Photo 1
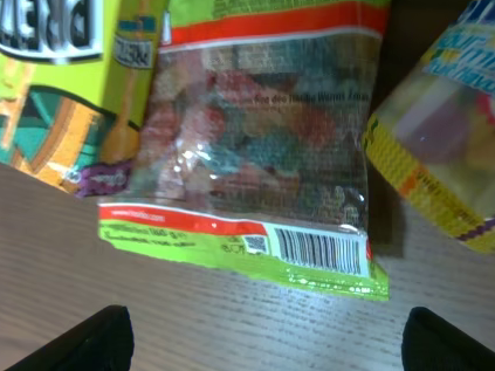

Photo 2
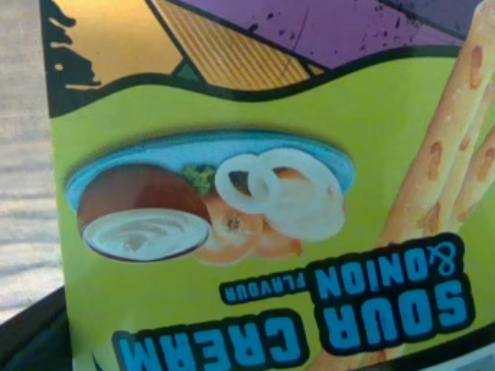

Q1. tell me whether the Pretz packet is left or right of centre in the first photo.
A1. left

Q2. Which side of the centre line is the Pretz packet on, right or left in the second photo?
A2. right

